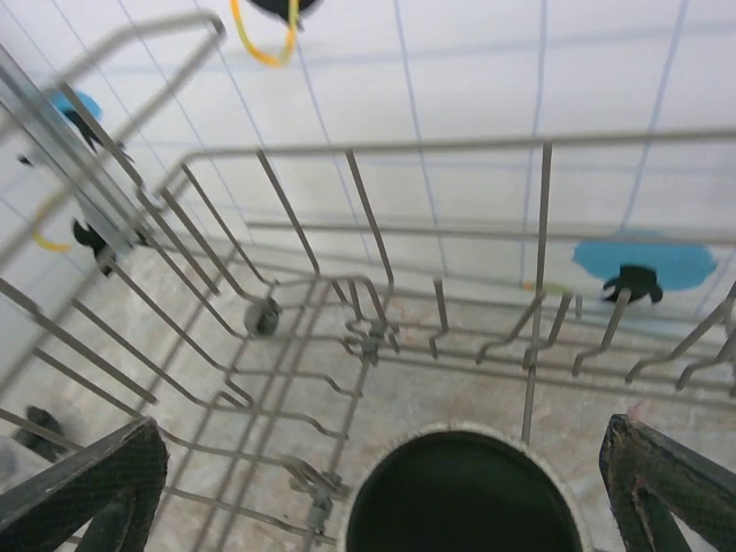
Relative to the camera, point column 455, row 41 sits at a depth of 10 inches.
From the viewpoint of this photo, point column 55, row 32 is 15 inches away.
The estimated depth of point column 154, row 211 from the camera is 11 inches.
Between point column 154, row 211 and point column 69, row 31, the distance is 9 inches.
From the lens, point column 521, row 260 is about 15 inches away.
